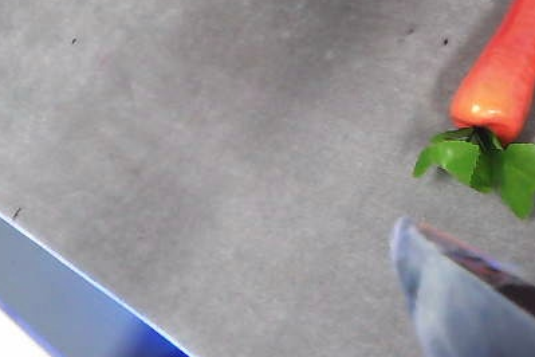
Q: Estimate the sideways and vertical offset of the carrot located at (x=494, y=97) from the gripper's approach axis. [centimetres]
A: 16.7 centimetres to the right; 3.7 centimetres down
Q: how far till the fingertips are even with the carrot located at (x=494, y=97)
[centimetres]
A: 19.9 centimetres
